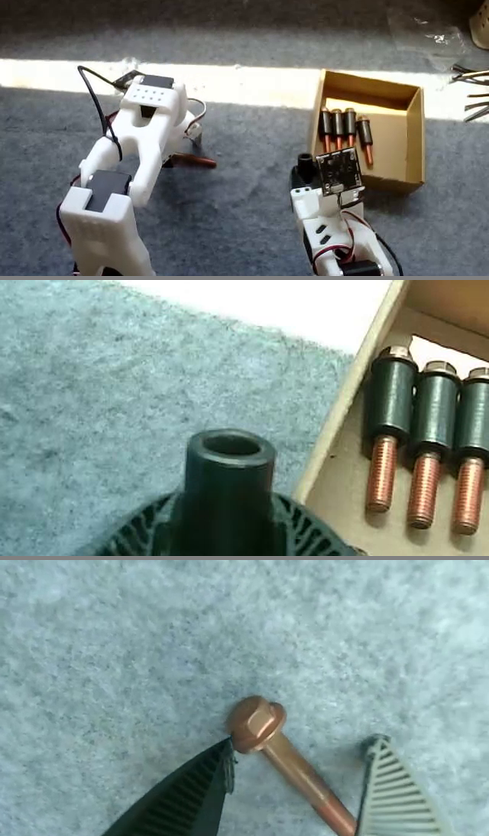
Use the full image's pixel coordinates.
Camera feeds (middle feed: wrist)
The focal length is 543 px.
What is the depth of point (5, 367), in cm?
24.1
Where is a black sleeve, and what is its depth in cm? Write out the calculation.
Location: (227, 514)
Edges: (170, 517), (277, 525)
Span in the image = √((277 − 170)² + (525 − 517)²) = 107 px
Physical span ≈ 2.3 cm
Depth = focal length × physical span ÷ span in the image = 543 × 2.3 ÷ 107 = 11.7 cm
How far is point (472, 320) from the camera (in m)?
0.27
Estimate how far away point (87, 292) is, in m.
0.27
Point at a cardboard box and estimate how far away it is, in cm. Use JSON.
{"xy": [479, 295], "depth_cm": 25.6}
